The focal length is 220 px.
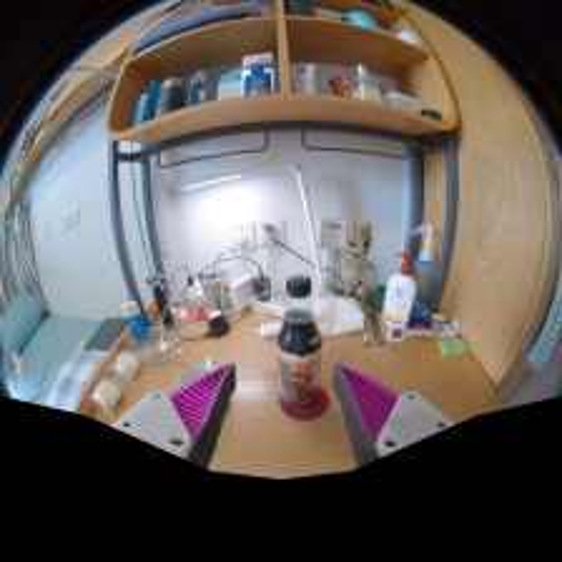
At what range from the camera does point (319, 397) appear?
13.59 inches

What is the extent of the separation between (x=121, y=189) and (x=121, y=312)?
22.28 inches

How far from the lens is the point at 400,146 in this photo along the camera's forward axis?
547 millimetres

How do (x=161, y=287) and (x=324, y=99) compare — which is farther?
(x=161, y=287)

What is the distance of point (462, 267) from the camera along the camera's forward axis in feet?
1.393

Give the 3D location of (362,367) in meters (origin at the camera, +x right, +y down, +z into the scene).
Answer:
(0.169, 0.185, 0.414)

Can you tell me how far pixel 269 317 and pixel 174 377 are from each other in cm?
30.9

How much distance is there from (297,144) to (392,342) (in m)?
0.603

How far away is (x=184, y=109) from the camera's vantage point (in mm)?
283

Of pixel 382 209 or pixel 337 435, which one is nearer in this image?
pixel 337 435

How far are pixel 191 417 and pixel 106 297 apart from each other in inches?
42.41

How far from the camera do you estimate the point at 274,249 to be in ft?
2.249

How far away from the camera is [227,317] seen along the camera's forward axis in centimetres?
61.4

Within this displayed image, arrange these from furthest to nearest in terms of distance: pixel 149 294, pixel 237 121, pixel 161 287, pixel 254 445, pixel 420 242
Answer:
pixel 149 294 → pixel 420 242 → pixel 161 287 → pixel 237 121 → pixel 254 445

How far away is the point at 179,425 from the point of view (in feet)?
0.219

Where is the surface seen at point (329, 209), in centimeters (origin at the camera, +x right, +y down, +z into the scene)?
(14.6, -21.6, 64.1)

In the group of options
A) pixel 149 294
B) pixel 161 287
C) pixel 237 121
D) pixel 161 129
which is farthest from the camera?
pixel 149 294

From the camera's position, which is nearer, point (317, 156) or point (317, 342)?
point (317, 342)

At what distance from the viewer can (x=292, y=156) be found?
57.5 centimetres

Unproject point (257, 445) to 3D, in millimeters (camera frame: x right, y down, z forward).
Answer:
(-40, 263, 272)

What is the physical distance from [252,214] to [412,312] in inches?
21.50

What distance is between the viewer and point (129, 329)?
0.494 meters
